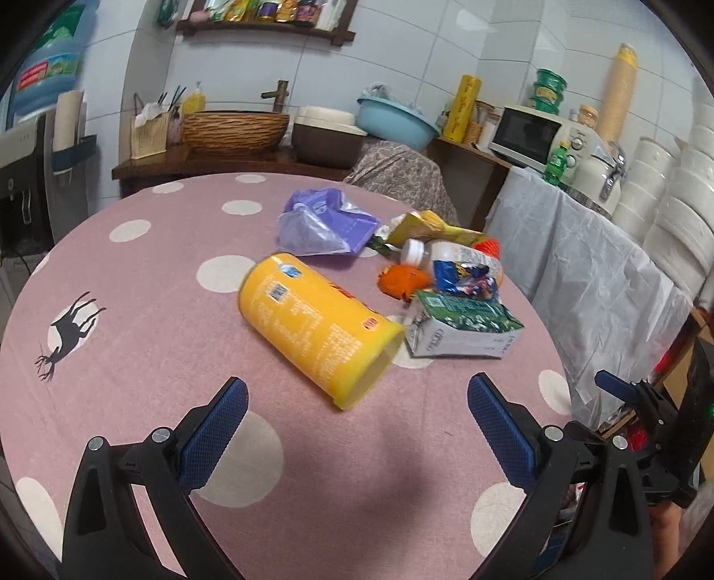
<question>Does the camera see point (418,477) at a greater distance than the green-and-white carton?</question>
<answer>No</answer>
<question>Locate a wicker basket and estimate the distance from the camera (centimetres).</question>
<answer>(234,127), 63.4 cm</answer>
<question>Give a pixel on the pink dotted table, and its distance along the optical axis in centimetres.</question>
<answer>(134,357), 16.1 cm</answer>
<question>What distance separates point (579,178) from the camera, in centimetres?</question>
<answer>54.5 cm</answer>
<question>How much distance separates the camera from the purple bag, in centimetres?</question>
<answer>29.8 cm</answer>
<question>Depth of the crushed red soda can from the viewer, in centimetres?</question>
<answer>Crushed red soda can not found</answer>
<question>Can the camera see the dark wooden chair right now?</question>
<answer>No</answer>
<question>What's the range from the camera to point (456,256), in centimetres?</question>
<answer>32.6 cm</answer>
